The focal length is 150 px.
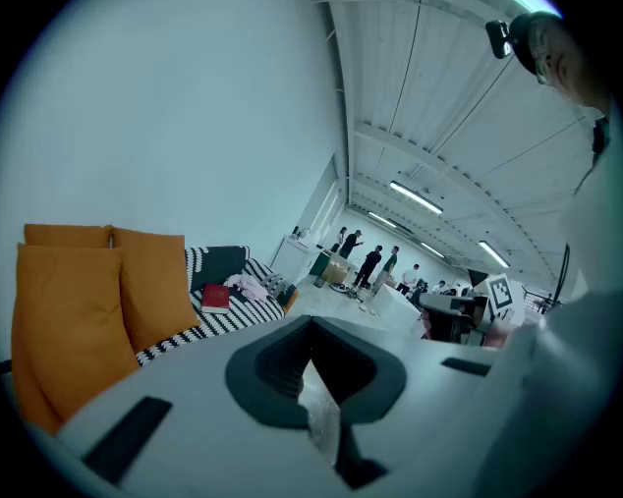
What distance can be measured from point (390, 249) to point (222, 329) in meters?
5.99

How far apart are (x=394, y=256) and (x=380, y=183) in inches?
94.36

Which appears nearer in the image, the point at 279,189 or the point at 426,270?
the point at 279,189

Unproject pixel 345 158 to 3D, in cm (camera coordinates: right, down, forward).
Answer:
(72.3, -191.9, 281.6)

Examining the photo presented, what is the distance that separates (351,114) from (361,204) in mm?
3977

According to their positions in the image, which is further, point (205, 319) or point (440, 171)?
point (440, 171)

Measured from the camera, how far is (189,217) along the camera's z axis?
71.6cm

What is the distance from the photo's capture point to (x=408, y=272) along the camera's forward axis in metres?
4.53

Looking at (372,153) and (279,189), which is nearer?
(279,189)

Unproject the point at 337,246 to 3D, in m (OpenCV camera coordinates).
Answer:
(0.969, -0.110, 5.468)

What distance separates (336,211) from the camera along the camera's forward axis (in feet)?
17.32

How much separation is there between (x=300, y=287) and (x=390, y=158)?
2.88 metres

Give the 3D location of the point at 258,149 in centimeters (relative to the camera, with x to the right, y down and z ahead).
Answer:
(-38.2, -72.4, 92.5)

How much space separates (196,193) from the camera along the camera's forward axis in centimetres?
68.4

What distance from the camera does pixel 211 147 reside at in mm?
618

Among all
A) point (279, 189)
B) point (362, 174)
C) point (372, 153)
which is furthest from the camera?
point (362, 174)

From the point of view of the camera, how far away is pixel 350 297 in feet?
11.14

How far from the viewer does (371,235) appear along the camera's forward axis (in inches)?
222.21

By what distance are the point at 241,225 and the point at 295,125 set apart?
3.332 feet

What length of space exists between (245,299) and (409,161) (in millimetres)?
3006

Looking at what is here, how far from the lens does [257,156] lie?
0.96m

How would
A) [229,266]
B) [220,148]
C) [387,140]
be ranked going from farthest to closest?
[387,140]
[229,266]
[220,148]

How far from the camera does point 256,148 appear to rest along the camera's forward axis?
35.58 inches
